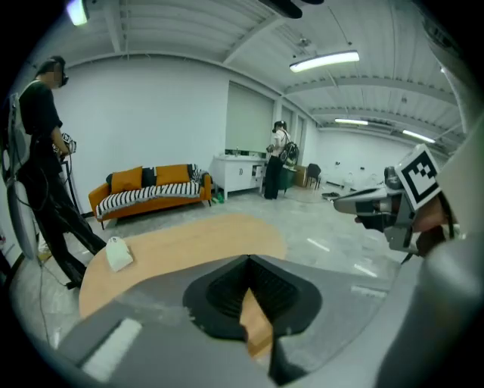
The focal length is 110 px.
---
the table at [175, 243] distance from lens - 47cm.
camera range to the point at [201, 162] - 206cm.
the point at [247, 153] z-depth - 278cm.
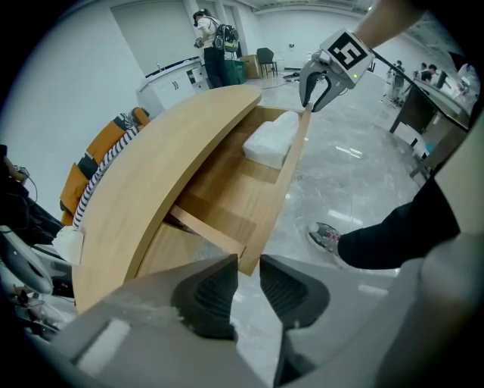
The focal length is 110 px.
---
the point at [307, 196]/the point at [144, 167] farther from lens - The point at [307, 196].
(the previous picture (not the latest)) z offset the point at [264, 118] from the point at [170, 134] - 108cm.
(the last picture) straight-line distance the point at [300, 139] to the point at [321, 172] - 55cm.
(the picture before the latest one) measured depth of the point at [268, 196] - 223cm.
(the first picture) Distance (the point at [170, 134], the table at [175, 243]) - 192cm.
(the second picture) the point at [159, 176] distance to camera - 15cm.
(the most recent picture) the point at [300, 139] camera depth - 17cm.
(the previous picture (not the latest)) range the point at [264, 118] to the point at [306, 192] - 230cm.
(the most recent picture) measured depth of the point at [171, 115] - 31cm.
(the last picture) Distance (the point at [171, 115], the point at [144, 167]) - 27cm.
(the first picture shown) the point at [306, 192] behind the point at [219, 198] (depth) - 85cm.
